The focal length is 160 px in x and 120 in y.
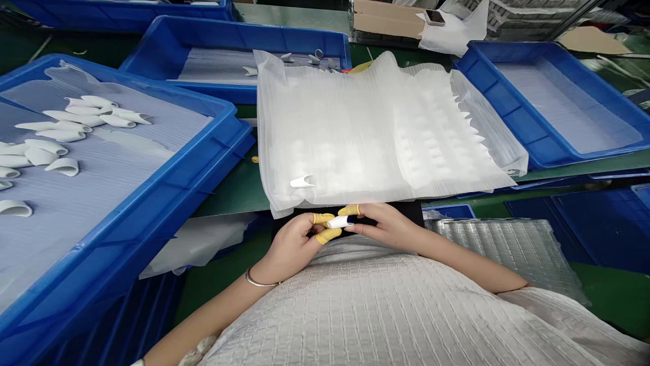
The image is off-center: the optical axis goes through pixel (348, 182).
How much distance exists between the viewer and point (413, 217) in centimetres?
42.8

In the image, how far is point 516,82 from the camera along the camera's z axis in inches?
21.33

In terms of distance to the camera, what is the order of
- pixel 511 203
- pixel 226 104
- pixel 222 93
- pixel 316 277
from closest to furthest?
1. pixel 316 277
2. pixel 226 104
3. pixel 222 93
4. pixel 511 203

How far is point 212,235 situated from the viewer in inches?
27.22

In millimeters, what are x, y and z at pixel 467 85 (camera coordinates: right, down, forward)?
(288, -311, 382)

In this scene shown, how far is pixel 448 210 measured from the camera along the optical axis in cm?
101.1

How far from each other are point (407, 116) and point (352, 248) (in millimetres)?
377

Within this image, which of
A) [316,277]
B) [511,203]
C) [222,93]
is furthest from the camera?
[511,203]

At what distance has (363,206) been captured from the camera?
9.02 inches

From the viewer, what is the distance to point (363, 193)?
0.256 metres

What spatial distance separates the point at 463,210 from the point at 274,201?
1102 mm

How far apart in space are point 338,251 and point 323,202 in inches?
5.76

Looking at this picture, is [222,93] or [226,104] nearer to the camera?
[226,104]

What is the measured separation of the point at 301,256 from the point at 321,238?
4.0cm

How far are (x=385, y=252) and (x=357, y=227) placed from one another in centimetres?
8.7

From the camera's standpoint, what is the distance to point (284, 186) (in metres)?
0.251

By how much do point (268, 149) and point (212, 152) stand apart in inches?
5.24

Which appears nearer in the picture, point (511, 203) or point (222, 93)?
point (222, 93)

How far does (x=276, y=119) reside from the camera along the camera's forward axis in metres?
0.288

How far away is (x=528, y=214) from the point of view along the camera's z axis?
130.2 centimetres

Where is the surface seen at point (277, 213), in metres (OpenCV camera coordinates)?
(-0.127, 0.073, 0.283)

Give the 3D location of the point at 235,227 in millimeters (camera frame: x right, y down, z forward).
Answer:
(-491, 257, 687)
